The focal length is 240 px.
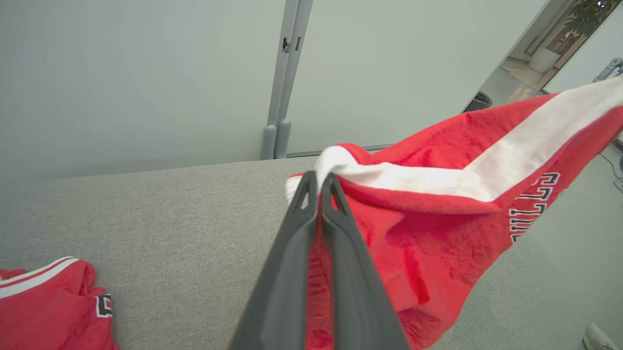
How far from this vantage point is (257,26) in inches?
19.92

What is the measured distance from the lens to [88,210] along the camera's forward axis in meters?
0.299

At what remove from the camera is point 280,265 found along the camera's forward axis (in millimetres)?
64

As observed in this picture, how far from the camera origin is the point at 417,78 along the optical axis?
0.843m

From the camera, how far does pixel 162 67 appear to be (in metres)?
0.490

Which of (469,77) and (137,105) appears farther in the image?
(469,77)

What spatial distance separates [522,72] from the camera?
3272mm

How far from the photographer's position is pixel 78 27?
386 mm

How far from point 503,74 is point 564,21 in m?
1.221

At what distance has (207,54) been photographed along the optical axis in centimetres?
50.8

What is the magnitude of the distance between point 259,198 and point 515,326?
442 millimetres

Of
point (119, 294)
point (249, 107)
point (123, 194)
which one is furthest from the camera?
point (249, 107)

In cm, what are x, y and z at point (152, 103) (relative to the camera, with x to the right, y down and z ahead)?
(-36.3, -14.8, 53.4)

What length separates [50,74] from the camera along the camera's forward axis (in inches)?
16.38

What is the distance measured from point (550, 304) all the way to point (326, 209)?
0.572m

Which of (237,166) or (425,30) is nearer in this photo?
(237,166)

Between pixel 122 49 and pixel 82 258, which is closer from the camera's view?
pixel 82 258

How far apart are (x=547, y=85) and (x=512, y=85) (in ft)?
1.924

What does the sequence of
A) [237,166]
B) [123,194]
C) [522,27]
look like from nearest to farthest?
[123,194] → [237,166] → [522,27]

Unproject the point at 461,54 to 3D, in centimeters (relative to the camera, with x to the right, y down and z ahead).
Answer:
(54.1, -41.0, 83.8)

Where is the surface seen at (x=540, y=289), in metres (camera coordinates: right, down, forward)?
(0.419, 0.223, 0.409)

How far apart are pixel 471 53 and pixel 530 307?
84.1 cm

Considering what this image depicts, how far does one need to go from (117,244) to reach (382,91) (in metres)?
0.810
